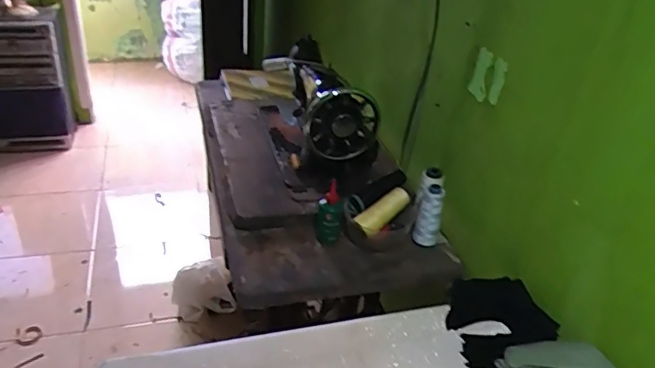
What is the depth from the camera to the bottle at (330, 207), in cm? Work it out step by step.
Opposite edges: (333, 178), (326, 245)
Real size across the line of sight ≈ 11.4 cm
Apparent size = sqrt((333 - 326)^2 + (245 - 178)^2) = 67 px
Focal length ≈ 550 px
Distance = focal length * real size / apparent size = 550 * 11.4 / 67 = 93.6 cm
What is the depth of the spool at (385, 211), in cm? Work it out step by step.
Opposite edges: (361, 228), (409, 194)
Real size across the line of sight ≈ 10.1 cm
Apparent size = sqrt((409 - 361)^2 + (228 - 194)^2) = 59 px
Distance = focal length * real size / apparent size = 550 * 10.1 / 59 = 94.2 cm
